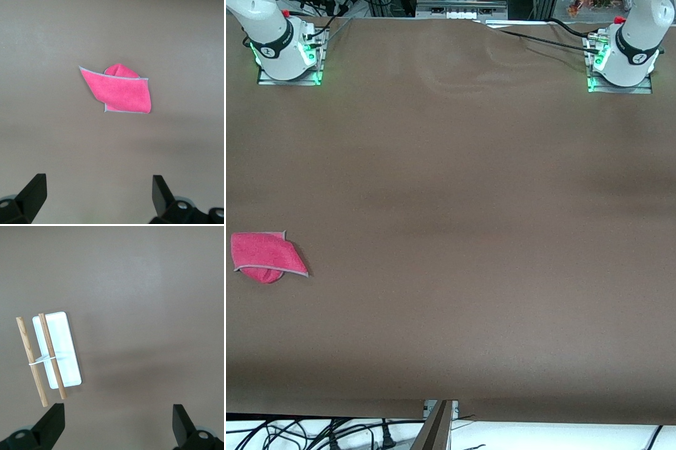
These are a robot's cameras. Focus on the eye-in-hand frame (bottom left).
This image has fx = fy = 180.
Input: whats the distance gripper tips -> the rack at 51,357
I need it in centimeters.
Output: roughly 37.9cm
